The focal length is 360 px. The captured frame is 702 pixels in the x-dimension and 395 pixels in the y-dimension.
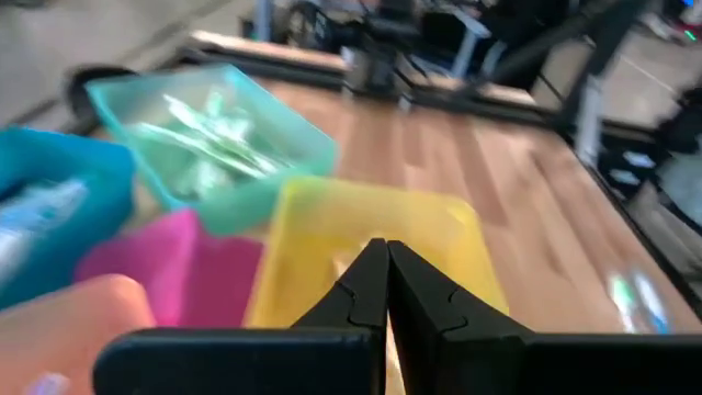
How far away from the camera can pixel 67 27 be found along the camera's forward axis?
279.8 centimetres

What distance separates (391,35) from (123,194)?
465 mm

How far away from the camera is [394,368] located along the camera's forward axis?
27.3 cm

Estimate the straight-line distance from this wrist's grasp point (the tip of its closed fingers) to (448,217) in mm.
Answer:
274

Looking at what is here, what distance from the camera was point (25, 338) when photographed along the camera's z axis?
0.725ft

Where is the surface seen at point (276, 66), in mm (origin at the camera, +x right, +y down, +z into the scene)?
(-145, -255, 673)

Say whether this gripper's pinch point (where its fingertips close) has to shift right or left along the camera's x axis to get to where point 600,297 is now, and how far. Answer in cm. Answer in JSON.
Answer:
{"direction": "right", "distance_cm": 25.3}

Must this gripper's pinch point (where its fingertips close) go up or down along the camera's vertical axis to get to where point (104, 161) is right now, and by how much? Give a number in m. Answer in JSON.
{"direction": "up", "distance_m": 0.057}

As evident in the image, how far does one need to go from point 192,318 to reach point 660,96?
15.805 ft

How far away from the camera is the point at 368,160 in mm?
503

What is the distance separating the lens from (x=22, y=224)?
0.849 feet

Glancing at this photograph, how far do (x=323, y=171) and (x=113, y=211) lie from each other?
0.205 metres

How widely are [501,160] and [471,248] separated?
0.934 feet

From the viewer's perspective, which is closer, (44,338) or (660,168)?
(44,338)

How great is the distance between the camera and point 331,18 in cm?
173.9

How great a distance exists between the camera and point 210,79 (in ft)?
1.618

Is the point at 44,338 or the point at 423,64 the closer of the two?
the point at 44,338

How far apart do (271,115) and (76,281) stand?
0.287 meters

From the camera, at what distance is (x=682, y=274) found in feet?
1.382

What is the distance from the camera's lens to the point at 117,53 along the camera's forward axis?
259.9cm

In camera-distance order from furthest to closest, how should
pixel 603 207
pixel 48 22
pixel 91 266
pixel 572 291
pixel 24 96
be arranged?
pixel 48 22 > pixel 24 96 > pixel 603 207 > pixel 572 291 > pixel 91 266

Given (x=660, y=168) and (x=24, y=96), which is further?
(x=24, y=96)

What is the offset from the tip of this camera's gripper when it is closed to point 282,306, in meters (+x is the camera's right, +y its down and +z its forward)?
(-0.071, 0.073, 0.198)

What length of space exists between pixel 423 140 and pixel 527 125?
246mm

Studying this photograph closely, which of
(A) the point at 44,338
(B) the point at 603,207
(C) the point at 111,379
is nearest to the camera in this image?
(C) the point at 111,379

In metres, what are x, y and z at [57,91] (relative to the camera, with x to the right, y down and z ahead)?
(-1.771, -0.652, 2.105)

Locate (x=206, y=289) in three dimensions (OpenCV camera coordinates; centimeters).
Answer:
(-11.1, 6.7, 26.9)
